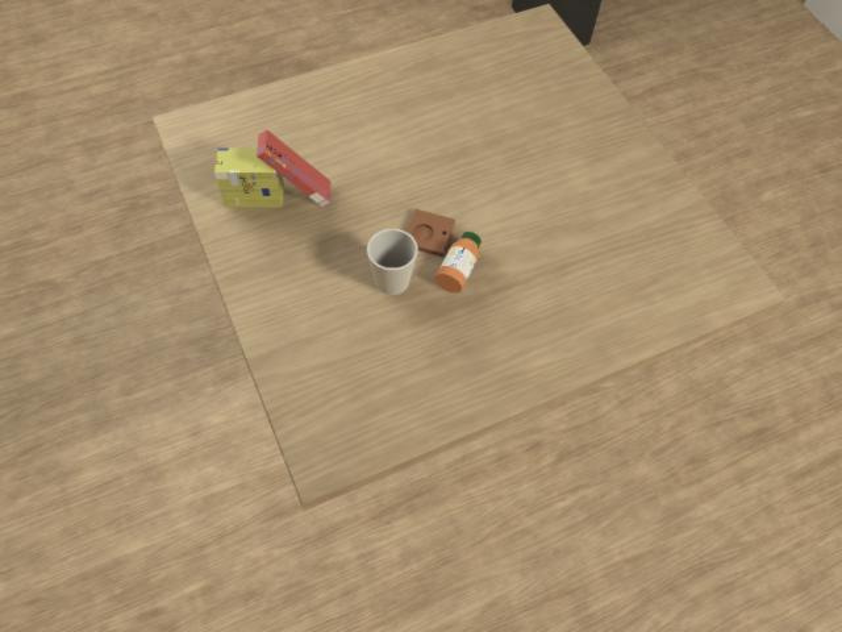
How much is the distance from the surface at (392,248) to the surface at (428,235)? 8.5 cm
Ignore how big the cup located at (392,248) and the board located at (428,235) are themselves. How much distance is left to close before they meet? 3.8 cm
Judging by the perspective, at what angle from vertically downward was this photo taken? 31 deg
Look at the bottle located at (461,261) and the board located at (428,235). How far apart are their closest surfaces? 1.1 cm
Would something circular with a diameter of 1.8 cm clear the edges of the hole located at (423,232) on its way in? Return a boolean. true
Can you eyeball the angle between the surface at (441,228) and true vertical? 89 deg
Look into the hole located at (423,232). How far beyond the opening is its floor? 0.6 cm
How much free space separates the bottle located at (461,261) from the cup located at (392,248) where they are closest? 3.4 cm
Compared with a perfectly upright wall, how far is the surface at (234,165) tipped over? 89 deg
